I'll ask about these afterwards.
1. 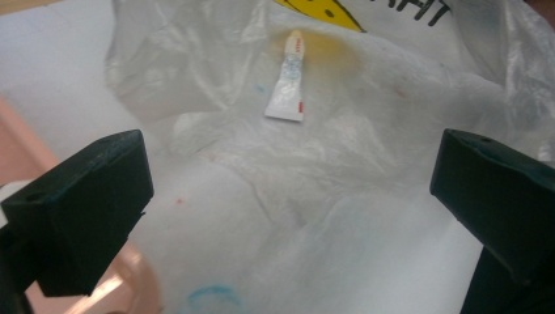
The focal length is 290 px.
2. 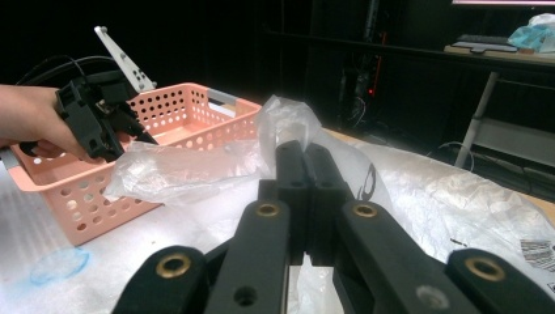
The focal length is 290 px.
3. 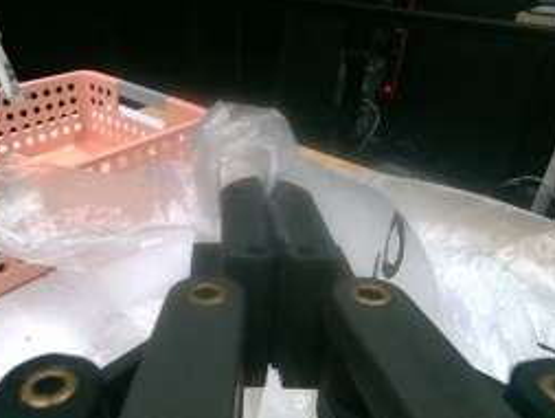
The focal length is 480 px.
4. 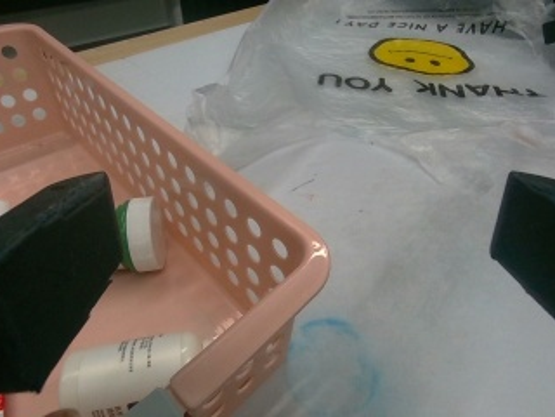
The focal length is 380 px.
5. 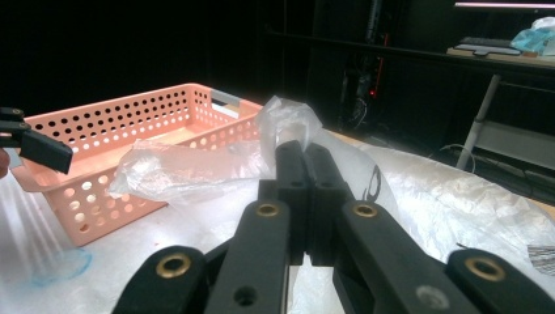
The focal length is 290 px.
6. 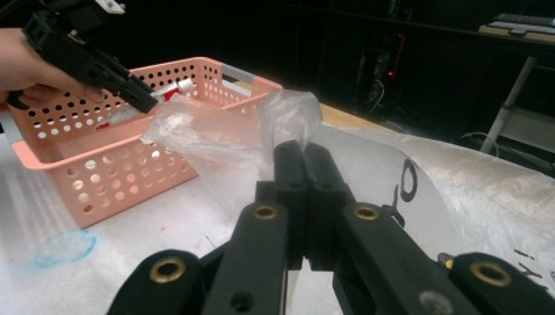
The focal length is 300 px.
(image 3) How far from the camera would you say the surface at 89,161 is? 33.1 cm.
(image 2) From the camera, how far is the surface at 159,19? 125.8 cm.
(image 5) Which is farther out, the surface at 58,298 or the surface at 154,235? The surface at 154,235.
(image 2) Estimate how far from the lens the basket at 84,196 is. 28.1 cm.
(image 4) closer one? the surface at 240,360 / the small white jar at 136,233 The surface at 240,360.
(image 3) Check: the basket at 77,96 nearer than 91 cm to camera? Yep.
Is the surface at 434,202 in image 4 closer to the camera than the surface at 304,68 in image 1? Yep.
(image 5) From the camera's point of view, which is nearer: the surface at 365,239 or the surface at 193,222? The surface at 365,239.
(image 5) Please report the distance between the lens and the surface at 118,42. 112.5 cm.
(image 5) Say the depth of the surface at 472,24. 153.0 cm.
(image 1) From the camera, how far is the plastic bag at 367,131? 25.9 cm.
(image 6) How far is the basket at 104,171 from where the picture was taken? 27.2 cm.
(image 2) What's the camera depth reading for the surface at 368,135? 192.9 cm.
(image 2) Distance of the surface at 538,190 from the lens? 143.2 cm.
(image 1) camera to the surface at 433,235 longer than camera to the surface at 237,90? Nope.
